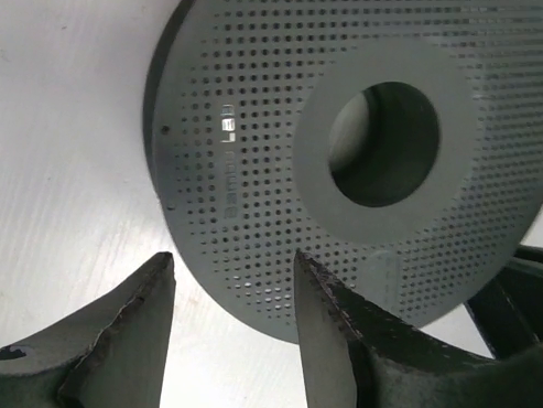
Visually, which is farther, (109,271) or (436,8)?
(109,271)

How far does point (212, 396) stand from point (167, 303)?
211 millimetres

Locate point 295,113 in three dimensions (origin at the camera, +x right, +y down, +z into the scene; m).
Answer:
(0.009, -0.038, 0.204)

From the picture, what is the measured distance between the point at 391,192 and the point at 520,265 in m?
0.09

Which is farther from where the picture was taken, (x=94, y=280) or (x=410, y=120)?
(x=94, y=280)

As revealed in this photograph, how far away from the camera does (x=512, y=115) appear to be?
9.33 inches

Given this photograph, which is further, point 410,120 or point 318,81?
point 410,120

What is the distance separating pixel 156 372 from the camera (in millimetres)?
113

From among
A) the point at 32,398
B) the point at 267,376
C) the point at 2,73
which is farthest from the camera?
the point at 267,376

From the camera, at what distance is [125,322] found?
0.09 m

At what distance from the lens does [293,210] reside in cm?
21.6

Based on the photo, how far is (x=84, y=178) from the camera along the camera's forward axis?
249 millimetres

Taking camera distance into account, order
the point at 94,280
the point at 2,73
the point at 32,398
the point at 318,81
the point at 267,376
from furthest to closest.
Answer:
the point at 267,376
the point at 94,280
the point at 2,73
the point at 318,81
the point at 32,398

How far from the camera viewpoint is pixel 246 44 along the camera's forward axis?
0.19 m

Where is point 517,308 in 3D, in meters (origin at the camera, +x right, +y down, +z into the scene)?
(0.128, 0.055, 0.259)

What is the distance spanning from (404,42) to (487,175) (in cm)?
8.1

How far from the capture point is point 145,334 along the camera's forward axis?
97mm

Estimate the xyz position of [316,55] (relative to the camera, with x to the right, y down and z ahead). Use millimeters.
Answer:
(18, -61, 199)

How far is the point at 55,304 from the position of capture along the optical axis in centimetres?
26.3

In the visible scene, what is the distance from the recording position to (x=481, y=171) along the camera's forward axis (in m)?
0.24

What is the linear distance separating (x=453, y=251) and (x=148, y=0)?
0.20 metres

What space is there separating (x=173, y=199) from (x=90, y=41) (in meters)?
0.10

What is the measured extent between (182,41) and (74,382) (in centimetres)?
15.2
